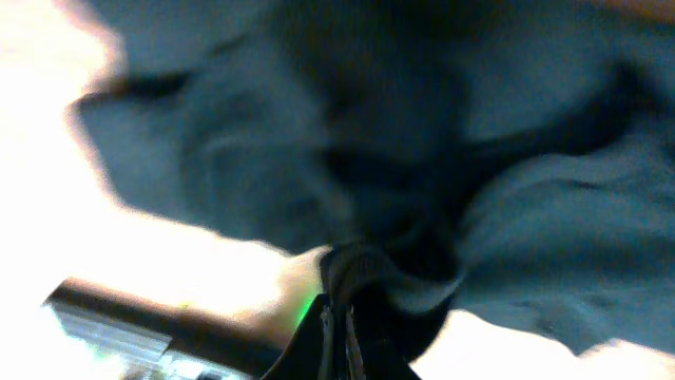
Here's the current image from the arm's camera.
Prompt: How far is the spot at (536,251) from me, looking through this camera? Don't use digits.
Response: One hundred fifty millimetres

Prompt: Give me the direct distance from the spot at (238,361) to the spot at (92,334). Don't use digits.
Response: One hundred thirty-five millimetres

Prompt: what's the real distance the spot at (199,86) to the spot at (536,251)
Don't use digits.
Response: One hundred sixty millimetres

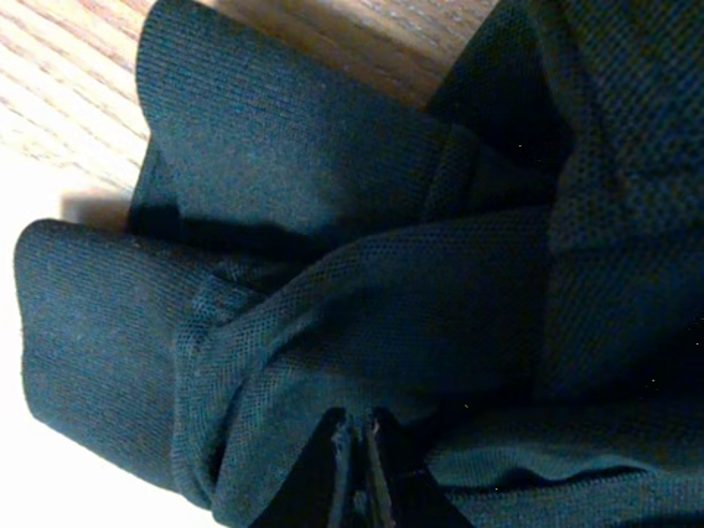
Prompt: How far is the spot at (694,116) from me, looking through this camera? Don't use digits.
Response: Sixty-one millimetres

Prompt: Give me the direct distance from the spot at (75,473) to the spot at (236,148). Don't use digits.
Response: One hundred forty-one millimetres

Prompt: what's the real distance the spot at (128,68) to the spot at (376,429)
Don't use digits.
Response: One hundred two millimetres

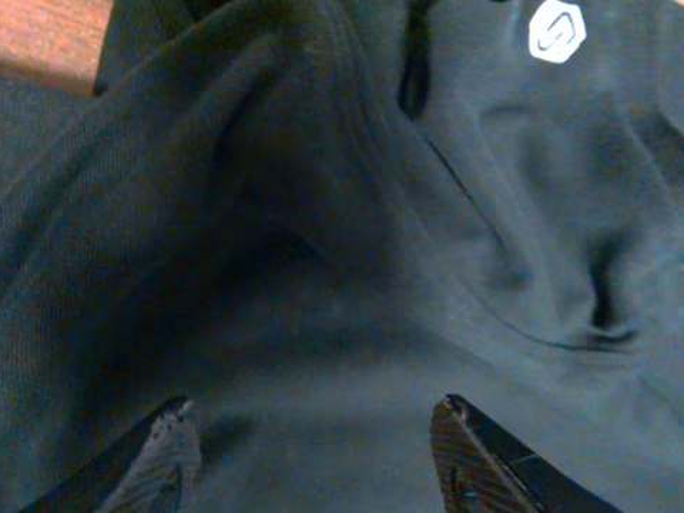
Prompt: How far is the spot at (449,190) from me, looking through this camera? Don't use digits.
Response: One hundred sixty-six millimetres

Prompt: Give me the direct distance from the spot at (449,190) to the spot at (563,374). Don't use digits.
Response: Eighty-seven millimetres

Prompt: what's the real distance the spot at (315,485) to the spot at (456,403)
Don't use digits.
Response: Ninety-two millimetres

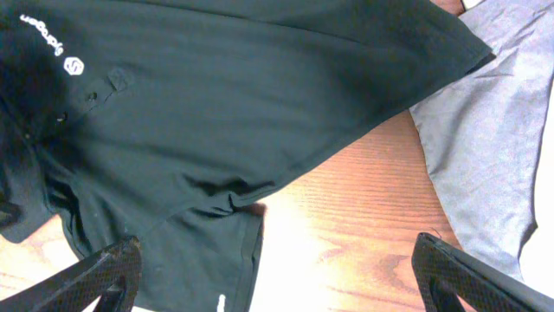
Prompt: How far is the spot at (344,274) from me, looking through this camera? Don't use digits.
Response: Three hundred thirty-two millimetres

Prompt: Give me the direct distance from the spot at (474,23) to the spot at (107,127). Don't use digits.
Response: Four hundred sixty-five millimetres

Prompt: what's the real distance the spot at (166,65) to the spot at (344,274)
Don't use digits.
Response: Three hundred forty millimetres

